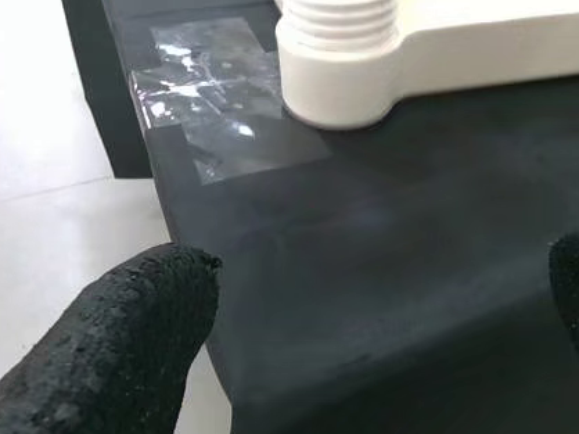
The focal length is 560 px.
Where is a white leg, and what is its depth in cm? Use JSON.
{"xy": [338, 31], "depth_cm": 21.3}
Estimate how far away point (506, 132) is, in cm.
23.5
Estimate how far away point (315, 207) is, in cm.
19.8
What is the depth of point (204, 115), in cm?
23.8
